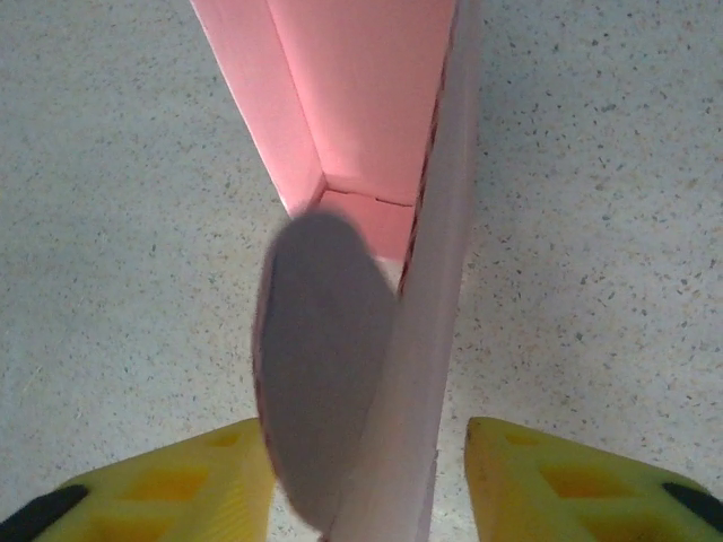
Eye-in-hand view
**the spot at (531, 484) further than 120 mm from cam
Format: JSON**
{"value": false}

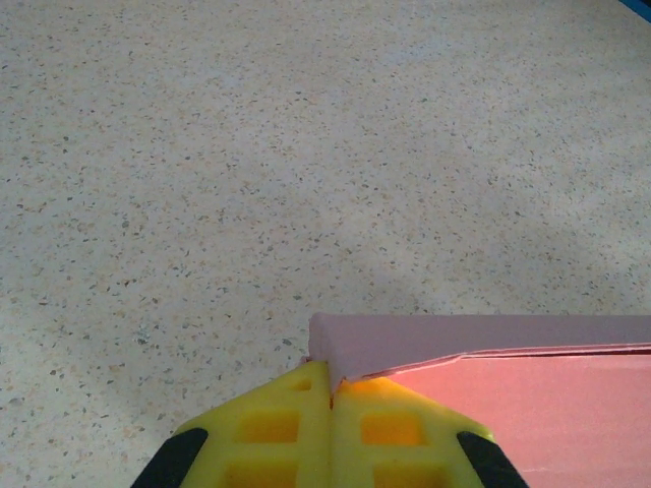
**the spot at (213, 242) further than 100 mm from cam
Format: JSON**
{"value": true}

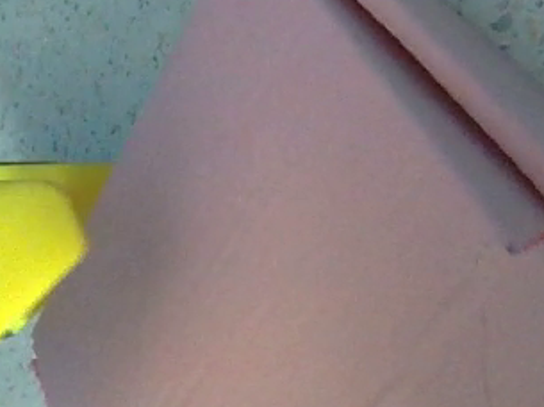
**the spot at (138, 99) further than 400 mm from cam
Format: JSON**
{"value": false}

